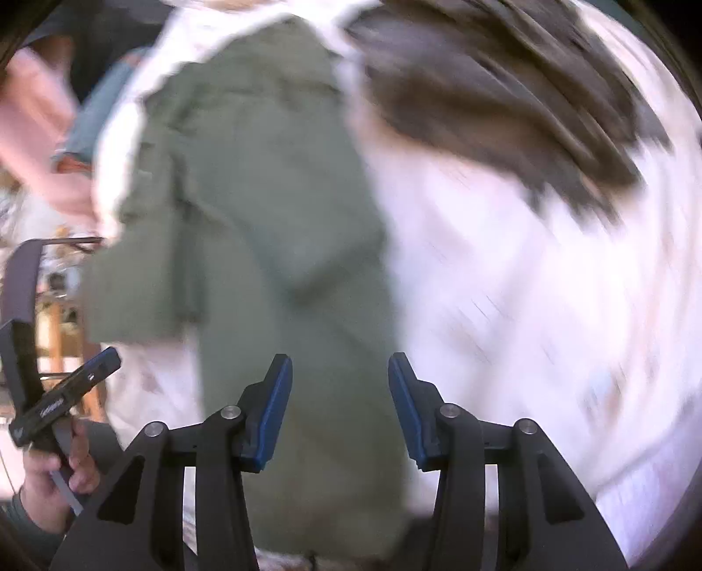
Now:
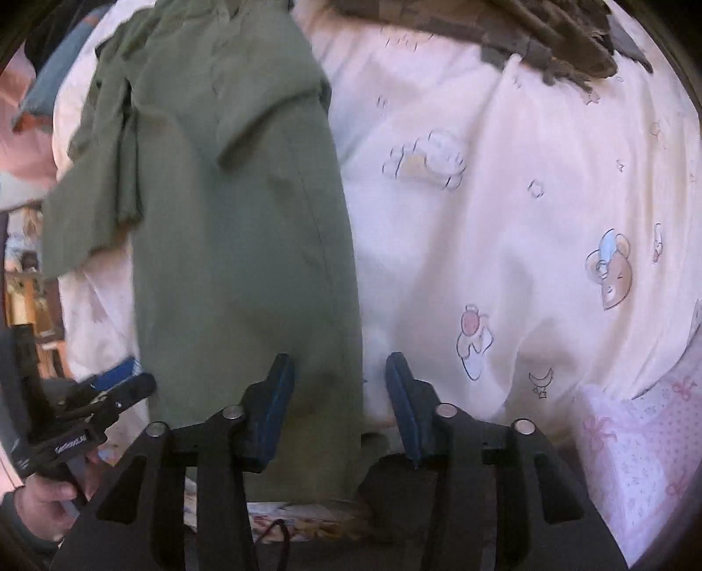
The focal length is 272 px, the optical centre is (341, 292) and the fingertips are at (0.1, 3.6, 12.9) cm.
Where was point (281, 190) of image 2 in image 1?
[350, 342]
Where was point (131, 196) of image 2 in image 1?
[192, 293]
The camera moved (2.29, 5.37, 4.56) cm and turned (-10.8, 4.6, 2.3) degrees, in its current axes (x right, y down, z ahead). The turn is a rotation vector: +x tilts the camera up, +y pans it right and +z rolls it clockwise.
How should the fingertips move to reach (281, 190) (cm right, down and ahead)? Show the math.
In image 1: (350, 342)
Lens distortion: too large to triangulate
Depth by eye ≈ 15.7 cm
Right of the camera ≈ -3.7 cm
Down from the camera ≈ -6.4 cm
Offset = (right, down, depth) − fingertips = (-3.7, -6.4, 15.7) − (0.1, 3.6, 12.9) = (-3.8, -10.0, 2.8) cm
Between the fingers? no
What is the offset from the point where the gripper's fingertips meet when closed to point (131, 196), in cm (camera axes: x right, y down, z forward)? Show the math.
In image 1: (192, 293)
Lens distortion: too large to triangulate
Depth by eye ≈ 20.1 cm
Right of the camera ≈ -21.3 cm
Down from the camera ≈ -9.7 cm
Offset = (right, down, depth) − fingertips = (-21.3, -9.7, 20.1) − (0.1, 3.6, 12.9) = (-21.4, -13.3, 7.2) cm
Between the fingers? no
